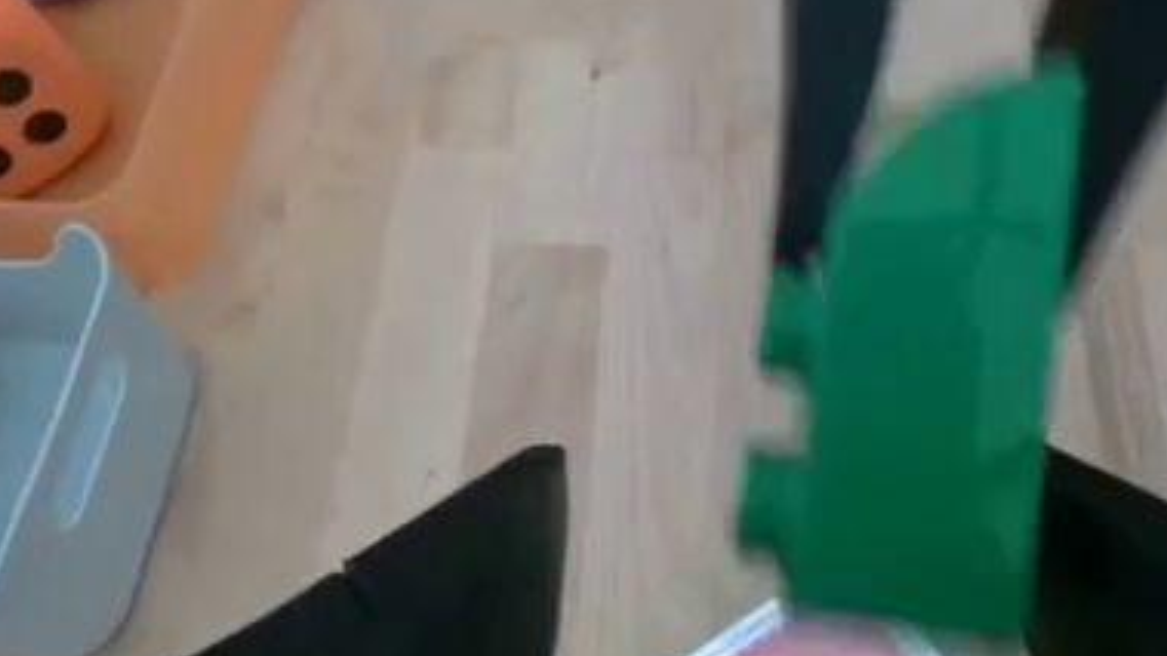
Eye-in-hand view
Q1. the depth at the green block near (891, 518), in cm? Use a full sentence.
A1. Along the camera's viewing axis, the green block near (891, 518) is 8.1 cm out.

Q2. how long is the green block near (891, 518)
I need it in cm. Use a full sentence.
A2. A ruler laid along the green block near (891, 518) would read about 4.1 cm.

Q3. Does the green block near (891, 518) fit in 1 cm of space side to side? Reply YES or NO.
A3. NO.

